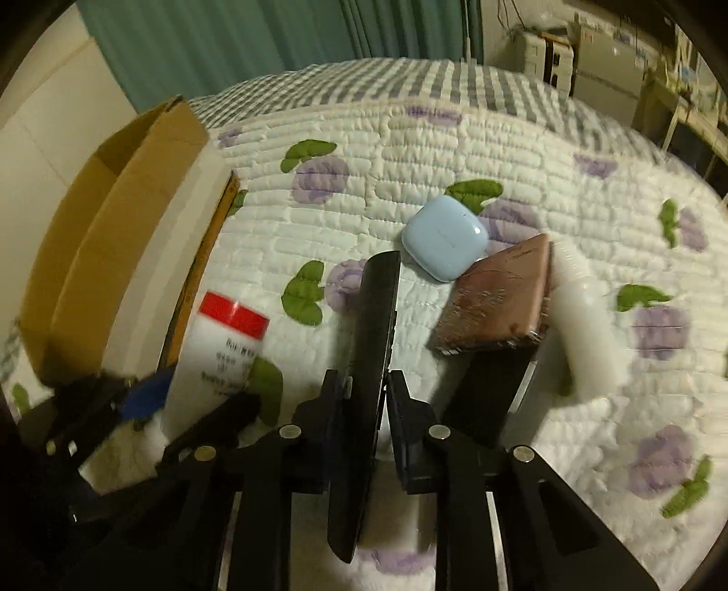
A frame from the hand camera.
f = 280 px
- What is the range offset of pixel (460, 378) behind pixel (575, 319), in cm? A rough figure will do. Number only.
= 3
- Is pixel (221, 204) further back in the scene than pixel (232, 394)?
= Yes
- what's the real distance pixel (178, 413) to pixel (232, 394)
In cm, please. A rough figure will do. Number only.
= 3
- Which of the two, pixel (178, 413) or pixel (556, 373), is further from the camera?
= pixel (556, 373)
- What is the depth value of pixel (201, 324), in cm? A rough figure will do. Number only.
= 11
